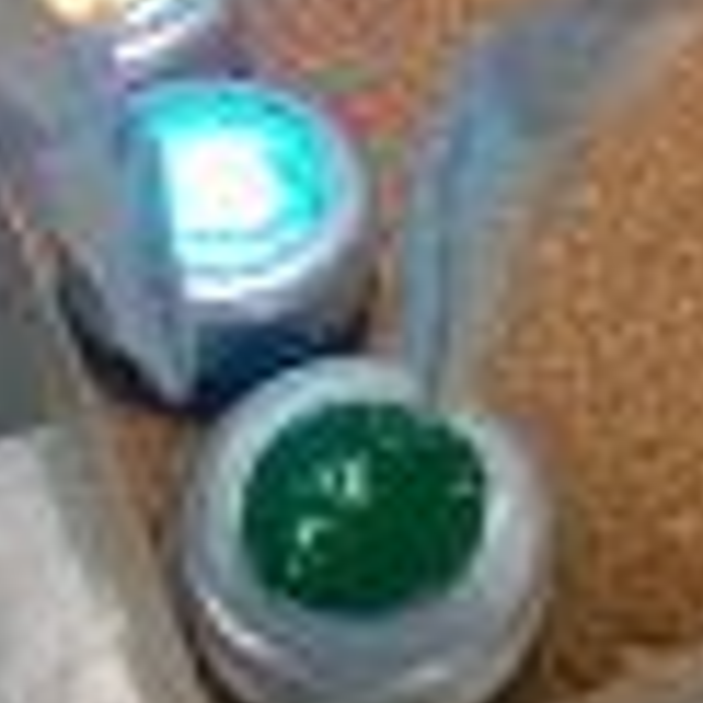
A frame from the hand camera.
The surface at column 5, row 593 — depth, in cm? Around 70.7 cm
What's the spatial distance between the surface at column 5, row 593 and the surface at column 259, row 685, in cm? Around 54.3 cm
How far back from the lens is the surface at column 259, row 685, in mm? Around 204 mm
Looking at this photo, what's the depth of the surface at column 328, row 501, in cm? Around 20.3 cm
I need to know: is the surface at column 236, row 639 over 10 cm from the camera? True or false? True
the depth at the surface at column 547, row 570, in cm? Around 21.1 cm
